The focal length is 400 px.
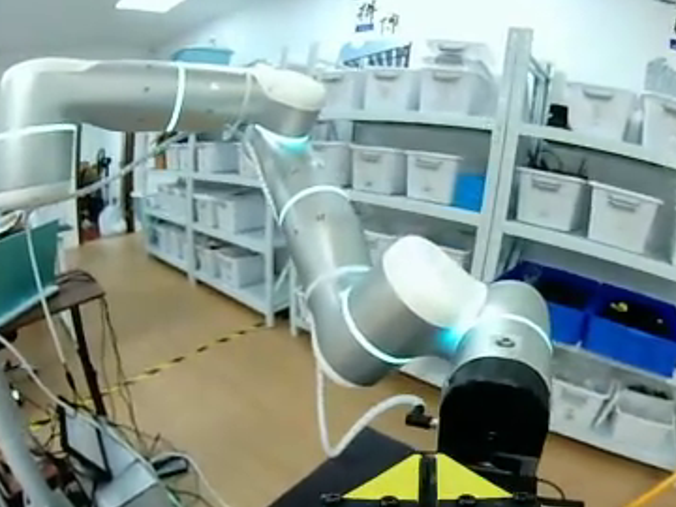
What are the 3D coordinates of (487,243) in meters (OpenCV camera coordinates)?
(0.617, -0.053, 1.575)

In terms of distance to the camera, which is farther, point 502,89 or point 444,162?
point 444,162

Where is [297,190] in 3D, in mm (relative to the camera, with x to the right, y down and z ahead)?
(-55, -83, 522)

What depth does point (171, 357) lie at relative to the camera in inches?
86.41

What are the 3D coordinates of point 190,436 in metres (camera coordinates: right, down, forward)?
(-0.701, 0.770, 1.559)

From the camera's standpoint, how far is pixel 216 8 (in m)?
3.428

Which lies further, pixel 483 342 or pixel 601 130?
pixel 601 130

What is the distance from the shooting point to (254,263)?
295.8 centimetres

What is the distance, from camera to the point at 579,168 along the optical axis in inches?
62.82

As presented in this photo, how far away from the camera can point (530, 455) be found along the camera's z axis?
0.624 ft

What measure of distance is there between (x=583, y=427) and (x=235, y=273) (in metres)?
2.450

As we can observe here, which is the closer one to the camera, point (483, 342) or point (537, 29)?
point (483, 342)

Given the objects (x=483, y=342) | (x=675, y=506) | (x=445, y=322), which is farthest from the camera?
(x=675, y=506)

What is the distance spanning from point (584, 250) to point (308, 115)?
4.053ft

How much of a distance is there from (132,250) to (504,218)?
4.366 m

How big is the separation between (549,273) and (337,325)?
5.742 ft

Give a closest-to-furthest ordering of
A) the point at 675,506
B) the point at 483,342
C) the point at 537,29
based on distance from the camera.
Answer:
1. the point at 483,342
2. the point at 675,506
3. the point at 537,29

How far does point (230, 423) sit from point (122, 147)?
4.892 metres

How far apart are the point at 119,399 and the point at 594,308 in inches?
91.89

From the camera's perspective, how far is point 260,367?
7.002ft

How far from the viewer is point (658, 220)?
1.206 meters

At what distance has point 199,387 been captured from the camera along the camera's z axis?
1917 millimetres

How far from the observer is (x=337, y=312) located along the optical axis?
40.7cm
